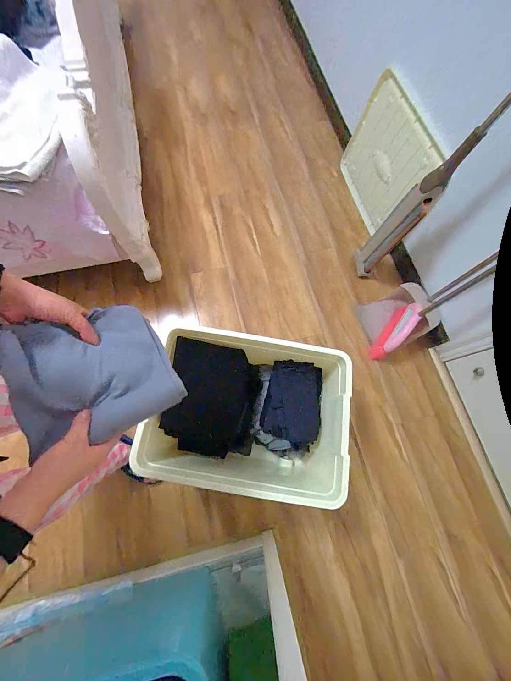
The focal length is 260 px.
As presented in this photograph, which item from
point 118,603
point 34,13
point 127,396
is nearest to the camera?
point 127,396

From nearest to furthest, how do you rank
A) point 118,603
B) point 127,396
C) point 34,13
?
point 127,396
point 118,603
point 34,13

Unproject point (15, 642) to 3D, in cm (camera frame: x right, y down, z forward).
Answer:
(-59.9, 75.5, 65.3)

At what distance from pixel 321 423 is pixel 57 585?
1.044m

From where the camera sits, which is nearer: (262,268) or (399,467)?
(399,467)

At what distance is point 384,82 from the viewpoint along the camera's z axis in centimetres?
99.9

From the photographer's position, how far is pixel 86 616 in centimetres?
70.8

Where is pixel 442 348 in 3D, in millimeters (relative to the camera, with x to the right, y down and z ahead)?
(771, 35, 1078)

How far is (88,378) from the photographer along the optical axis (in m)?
0.378

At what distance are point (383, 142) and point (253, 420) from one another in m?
1.264

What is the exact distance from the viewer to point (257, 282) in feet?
4.170

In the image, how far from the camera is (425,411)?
1064mm

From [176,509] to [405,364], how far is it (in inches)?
43.45

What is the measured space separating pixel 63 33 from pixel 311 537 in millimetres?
1836

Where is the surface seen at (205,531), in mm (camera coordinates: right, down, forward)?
(-176, 671, 916)

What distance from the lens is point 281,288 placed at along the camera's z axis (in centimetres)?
126.3

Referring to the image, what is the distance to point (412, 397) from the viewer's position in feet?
3.645

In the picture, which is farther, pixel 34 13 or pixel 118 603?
pixel 34 13

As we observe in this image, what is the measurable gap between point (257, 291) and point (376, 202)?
69.9cm

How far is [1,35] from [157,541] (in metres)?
1.530

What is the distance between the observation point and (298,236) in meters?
1.348

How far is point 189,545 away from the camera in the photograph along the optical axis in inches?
35.01

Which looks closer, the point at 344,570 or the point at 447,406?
the point at 344,570
